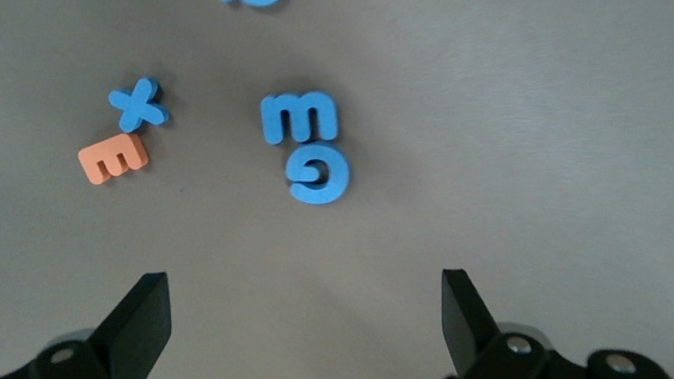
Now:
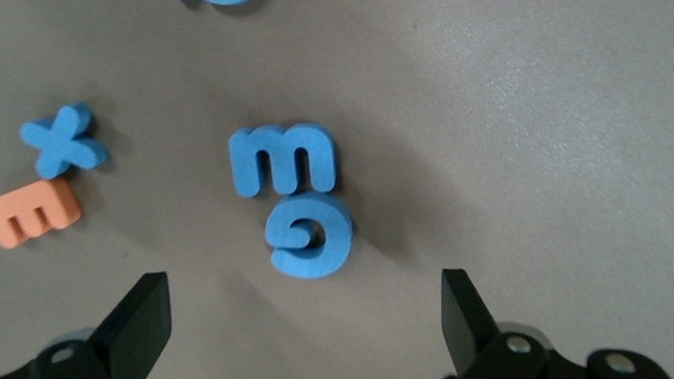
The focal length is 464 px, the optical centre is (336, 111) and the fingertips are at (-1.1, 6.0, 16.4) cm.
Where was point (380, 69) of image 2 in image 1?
[369, 52]
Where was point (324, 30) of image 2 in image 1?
[329, 24]
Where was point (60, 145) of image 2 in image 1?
[137, 107]
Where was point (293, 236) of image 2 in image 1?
[306, 172]
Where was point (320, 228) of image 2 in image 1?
[326, 167]
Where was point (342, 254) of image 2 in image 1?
[342, 185]
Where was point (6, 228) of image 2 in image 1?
[95, 169]
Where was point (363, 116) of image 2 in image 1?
[357, 86]
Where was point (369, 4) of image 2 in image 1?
[361, 5]
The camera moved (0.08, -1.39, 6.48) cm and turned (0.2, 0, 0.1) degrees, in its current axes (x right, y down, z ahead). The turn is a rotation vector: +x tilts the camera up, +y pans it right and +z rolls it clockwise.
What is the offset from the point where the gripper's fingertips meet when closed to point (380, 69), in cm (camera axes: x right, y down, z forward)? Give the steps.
Same point in image 1: (369, 52)
Lens distortion: small, but the parallax is too slight for a reliable depth
Depth ~ 16.2 cm
Right of the camera = (x - centre x) * depth / focal length = (380 - 336) * 16.2 / 464 = 1.5 cm
Down from the camera = (y - centre y) * depth / focal length = (69 - 111) * 16.2 / 464 = -1.5 cm
From the fingertips = (right, down, depth) - fingertips = (1.5, -1.5, 16.2) - (-1.1, 6.0, 16.4) = (2.6, -7.5, -0.2) cm
Between the fingers? no
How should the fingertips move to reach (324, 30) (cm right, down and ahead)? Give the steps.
Same point in image 1: (329, 24)
Lens distortion: small
Without the rotation = (329, 24) rotated by (-0.2, 0, -0.1) degrees = (329, 26)
Parallax in x = 329 - 324 = 5 px, too small to triangulate
Depth ~ 16.0 cm
Right of the camera = (x - centre x) * depth / focal length = (324 - 336) * 16.0 / 464 = -0.4 cm
Down from the camera = (y - centre y) * depth / focal length = (30 - 111) * 16.0 / 464 = -2.8 cm
From the fingertips = (right, down, depth) - fingertips = (-0.4, -2.8, 16.0) - (-1.1, 6.0, 16.4) = (0.7, -8.8, -0.4) cm
Between the fingers? no
